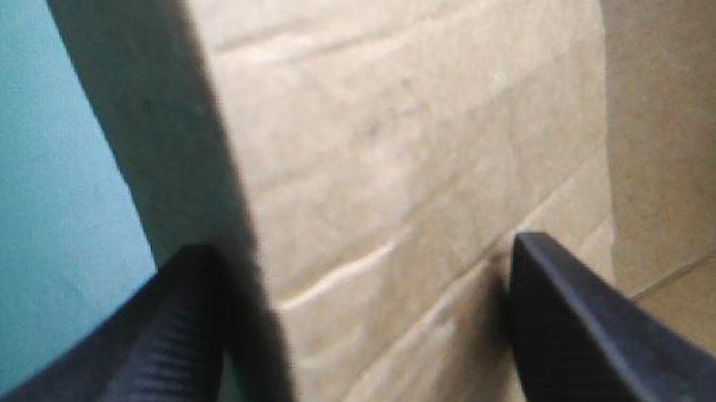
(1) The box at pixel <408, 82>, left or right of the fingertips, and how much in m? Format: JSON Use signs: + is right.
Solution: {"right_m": 0.006}
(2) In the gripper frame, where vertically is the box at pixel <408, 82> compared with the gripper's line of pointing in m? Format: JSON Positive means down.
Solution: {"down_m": -0.036}
